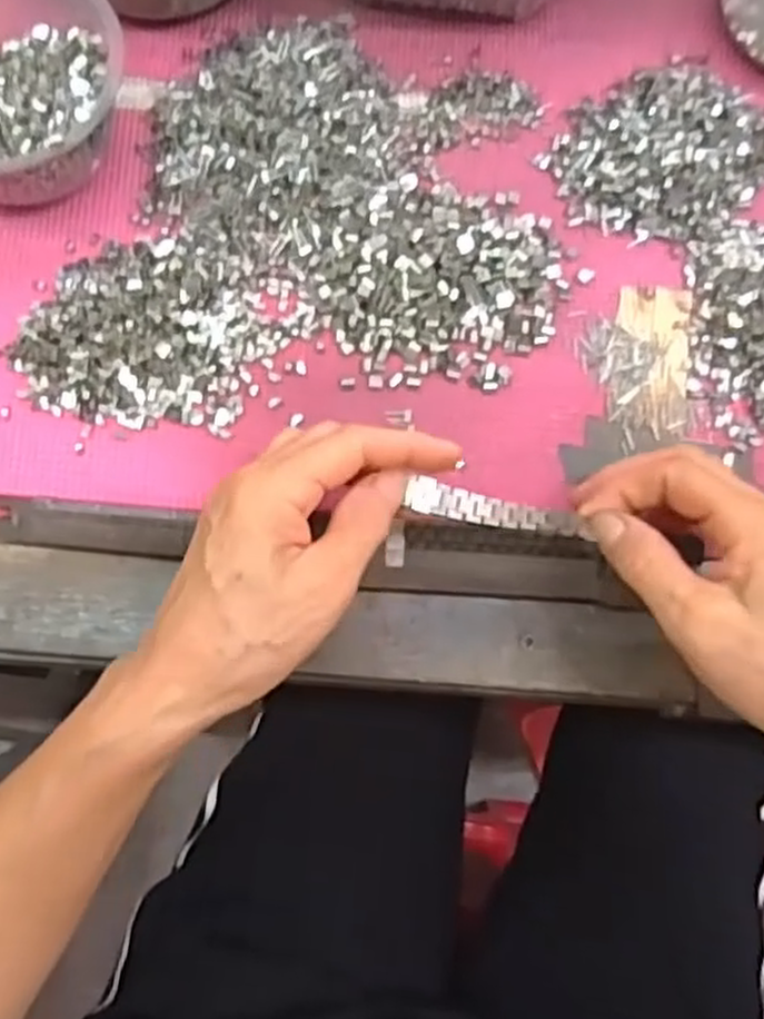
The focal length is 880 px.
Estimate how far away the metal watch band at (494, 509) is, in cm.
35.1
